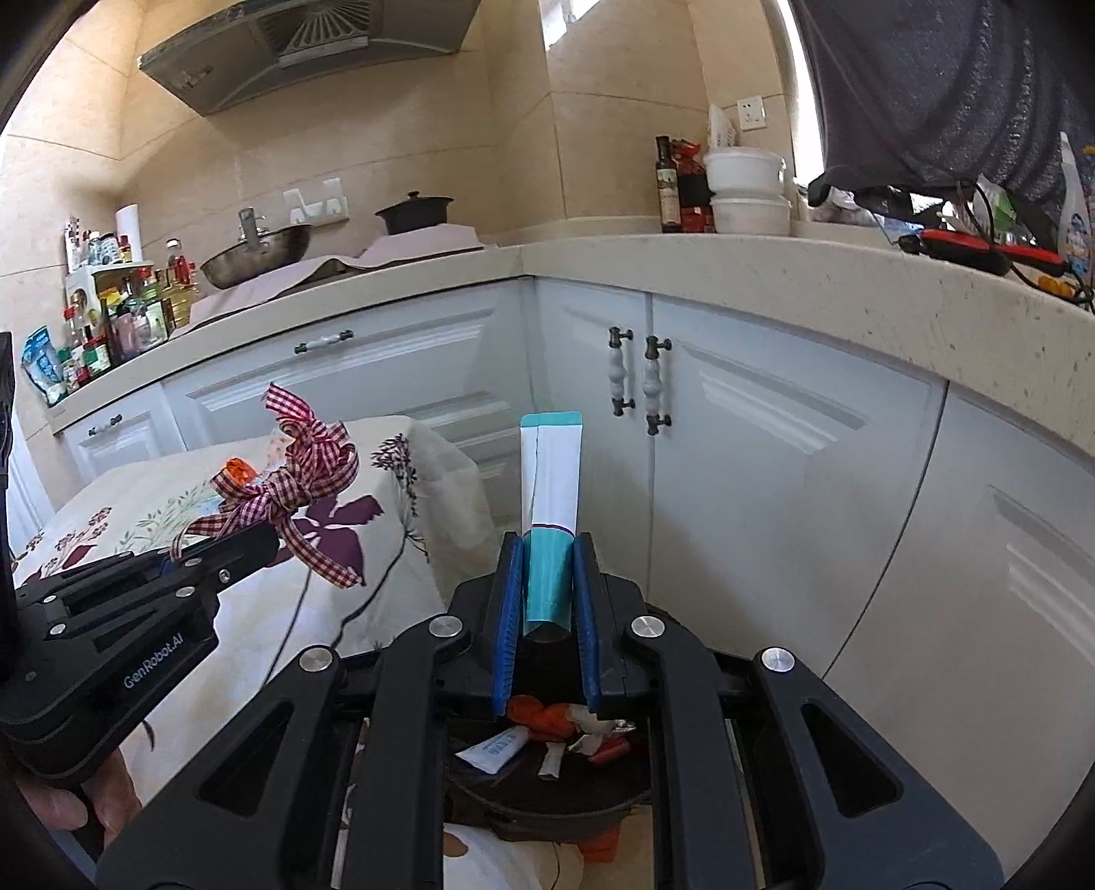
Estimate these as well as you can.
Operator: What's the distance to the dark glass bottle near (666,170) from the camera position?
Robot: 742 mm
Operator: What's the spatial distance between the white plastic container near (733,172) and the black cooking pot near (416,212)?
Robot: 717 mm
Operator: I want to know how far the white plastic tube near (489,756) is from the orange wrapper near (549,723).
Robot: 96 mm
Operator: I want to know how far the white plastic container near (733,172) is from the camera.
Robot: 651 mm
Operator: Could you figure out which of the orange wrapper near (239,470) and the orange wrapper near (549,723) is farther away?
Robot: the orange wrapper near (549,723)
